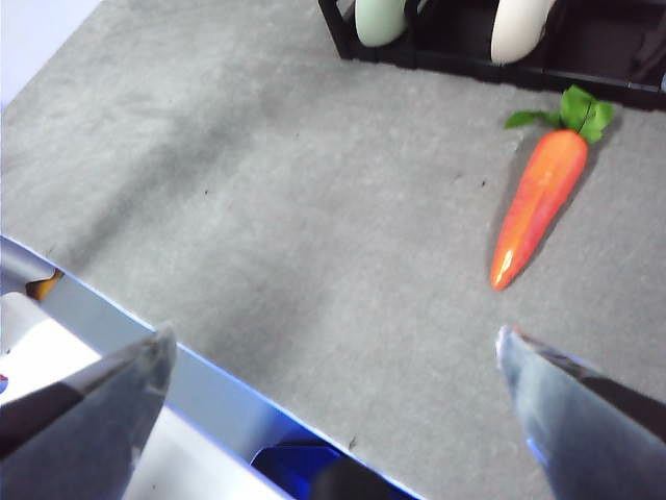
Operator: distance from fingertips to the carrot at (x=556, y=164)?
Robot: It's 304 mm.
